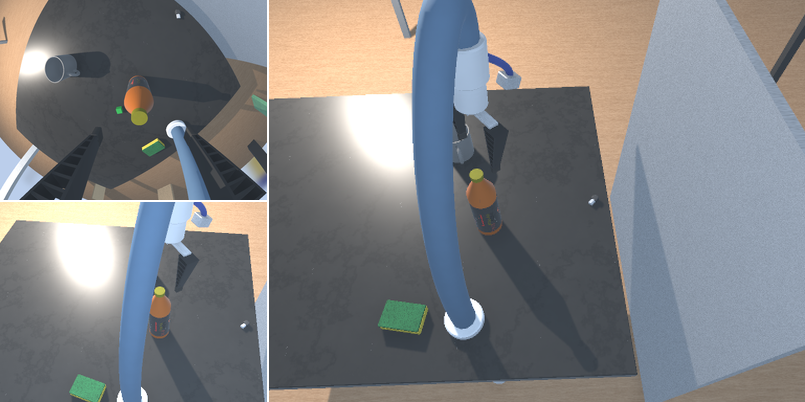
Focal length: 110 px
The camera sees the sponge at <153, 147> at a depth of 491 mm.
The range from the camera to the cube at <119, 110> is 424 mm.
Depth-wise, of the plug at <177, 13> and the mug at <57, 68>, the nearer is the plug.
Of the bottle at <138, 100> and the spot at pixel <157, 8>, the more remote from the camera is the spot at pixel <157, 8>.
The spot at pixel <231, 110> appears at a camera distance of 1244 mm.
Between the spot at pixel <233, 79> and the spot at pixel <225, 55>, the one more in the foreground is the spot at pixel <233, 79>.
